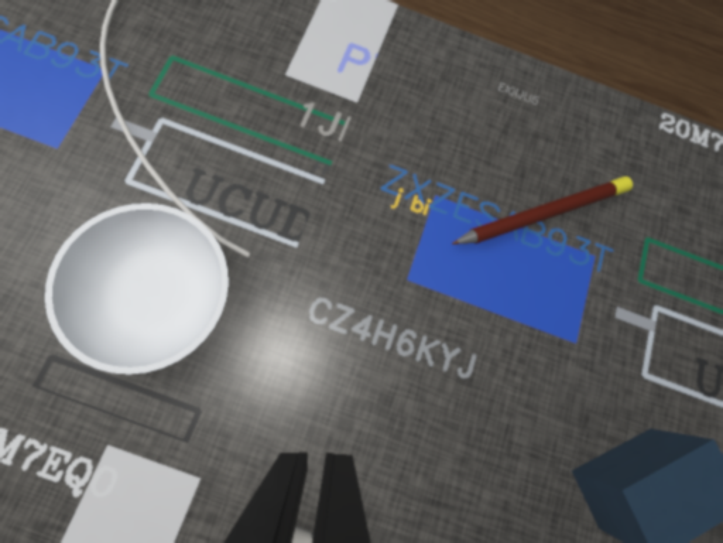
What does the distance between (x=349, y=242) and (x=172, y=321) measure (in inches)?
4.26

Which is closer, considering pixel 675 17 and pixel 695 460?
pixel 695 460

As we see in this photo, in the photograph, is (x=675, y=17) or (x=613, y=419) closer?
(x=613, y=419)

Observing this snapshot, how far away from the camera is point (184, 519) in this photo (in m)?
0.21

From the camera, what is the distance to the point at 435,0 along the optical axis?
3.858ft

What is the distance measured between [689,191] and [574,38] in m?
1.16

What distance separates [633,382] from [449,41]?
25.3 cm

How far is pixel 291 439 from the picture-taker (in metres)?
0.23

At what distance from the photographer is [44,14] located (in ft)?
0.88

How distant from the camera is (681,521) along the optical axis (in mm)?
198

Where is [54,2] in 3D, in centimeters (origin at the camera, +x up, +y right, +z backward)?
(17.2, -19.7, -27.0)

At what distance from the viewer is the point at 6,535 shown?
0.20 metres

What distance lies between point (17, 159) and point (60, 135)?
26 mm

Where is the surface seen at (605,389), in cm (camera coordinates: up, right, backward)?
(-7.0, 14.5, -25.1)

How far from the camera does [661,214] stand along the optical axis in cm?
28.2

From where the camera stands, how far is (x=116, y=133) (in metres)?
0.25
